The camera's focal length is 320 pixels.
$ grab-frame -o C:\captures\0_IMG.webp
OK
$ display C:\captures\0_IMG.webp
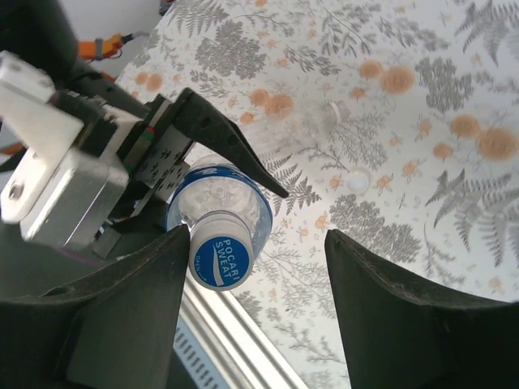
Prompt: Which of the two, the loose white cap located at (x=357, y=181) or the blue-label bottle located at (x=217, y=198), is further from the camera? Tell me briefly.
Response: The loose white cap is the farther one.

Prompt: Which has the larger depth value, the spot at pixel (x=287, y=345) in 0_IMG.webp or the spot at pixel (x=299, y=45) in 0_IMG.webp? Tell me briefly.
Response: The spot at pixel (x=299, y=45) in 0_IMG.webp lies farther out.

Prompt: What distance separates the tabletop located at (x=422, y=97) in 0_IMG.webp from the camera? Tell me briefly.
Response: Close to 416 mm.

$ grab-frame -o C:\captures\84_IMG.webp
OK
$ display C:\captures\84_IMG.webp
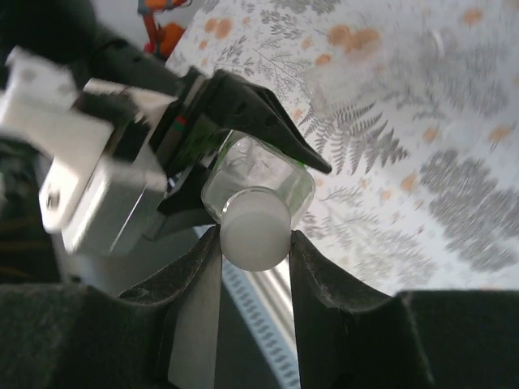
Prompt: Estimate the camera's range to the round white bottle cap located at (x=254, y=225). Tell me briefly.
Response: Its depth is about 136 mm.

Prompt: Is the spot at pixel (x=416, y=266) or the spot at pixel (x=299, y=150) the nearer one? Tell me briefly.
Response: It looks like the spot at pixel (x=299, y=150) is nearer.

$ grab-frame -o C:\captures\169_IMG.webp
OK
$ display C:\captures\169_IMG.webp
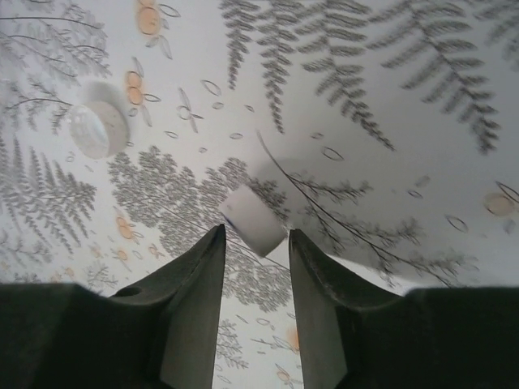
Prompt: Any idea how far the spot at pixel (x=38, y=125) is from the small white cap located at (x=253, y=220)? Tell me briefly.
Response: Close to 171 mm.

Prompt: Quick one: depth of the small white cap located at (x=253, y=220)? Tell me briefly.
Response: It's about 140 mm away.

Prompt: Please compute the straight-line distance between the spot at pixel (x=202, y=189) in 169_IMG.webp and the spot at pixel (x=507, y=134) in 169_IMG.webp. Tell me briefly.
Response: Around 127 mm.

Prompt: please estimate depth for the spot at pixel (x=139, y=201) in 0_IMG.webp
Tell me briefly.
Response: That's 211 mm.

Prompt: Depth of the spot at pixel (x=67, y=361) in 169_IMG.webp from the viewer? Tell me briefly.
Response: Roughly 34 mm.

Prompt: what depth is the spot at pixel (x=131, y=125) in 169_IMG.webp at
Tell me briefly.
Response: Looks like 171 mm.

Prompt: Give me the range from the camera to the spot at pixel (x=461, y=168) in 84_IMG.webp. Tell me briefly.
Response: Close to 331 mm.

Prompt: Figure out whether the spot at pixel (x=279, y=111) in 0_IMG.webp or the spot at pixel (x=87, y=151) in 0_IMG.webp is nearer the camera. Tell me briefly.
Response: The spot at pixel (x=87, y=151) in 0_IMG.webp sits closer.

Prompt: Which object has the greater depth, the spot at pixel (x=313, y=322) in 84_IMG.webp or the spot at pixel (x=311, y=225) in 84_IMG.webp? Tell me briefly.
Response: The spot at pixel (x=311, y=225) in 84_IMG.webp is the farther one.

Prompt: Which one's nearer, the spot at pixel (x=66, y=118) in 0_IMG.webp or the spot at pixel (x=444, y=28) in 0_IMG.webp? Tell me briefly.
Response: The spot at pixel (x=66, y=118) in 0_IMG.webp is closer.

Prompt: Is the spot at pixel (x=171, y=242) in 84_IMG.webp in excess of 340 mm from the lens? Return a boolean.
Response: true

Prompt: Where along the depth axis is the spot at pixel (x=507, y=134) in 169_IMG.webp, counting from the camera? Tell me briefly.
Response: Roughly 97 mm from the viewpoint.

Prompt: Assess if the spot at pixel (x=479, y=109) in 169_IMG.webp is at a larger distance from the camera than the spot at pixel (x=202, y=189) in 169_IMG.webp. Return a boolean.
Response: false

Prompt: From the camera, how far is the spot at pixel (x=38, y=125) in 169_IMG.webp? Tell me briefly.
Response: 211 mm.

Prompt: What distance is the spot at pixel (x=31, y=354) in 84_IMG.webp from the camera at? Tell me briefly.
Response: Maybe 30 mm.

